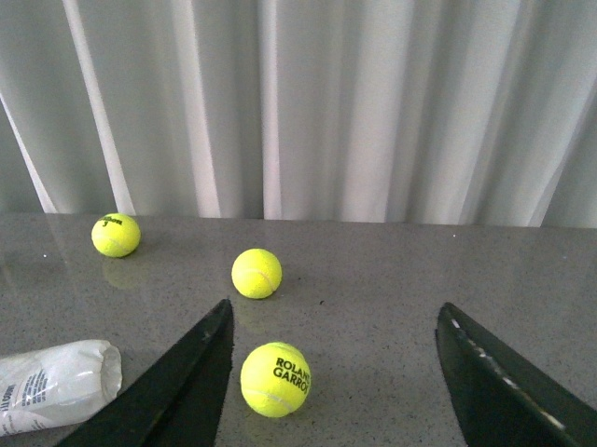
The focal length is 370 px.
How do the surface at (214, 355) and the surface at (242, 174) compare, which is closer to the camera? the surface at (214, 355)
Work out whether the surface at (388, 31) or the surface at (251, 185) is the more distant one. the surface at (251, 185)
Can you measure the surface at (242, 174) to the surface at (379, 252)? 29.0 cm
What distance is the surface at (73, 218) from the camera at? 68.9 cm
